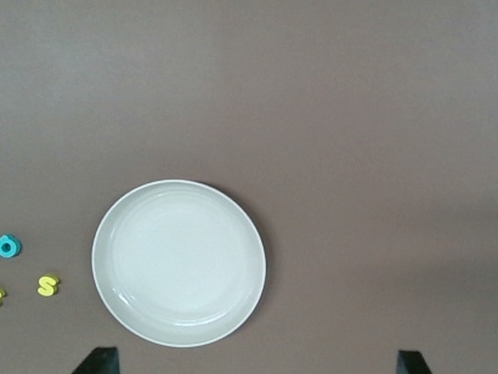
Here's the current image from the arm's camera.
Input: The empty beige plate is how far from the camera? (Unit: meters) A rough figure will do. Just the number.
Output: 0.55
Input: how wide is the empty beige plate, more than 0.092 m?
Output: yes
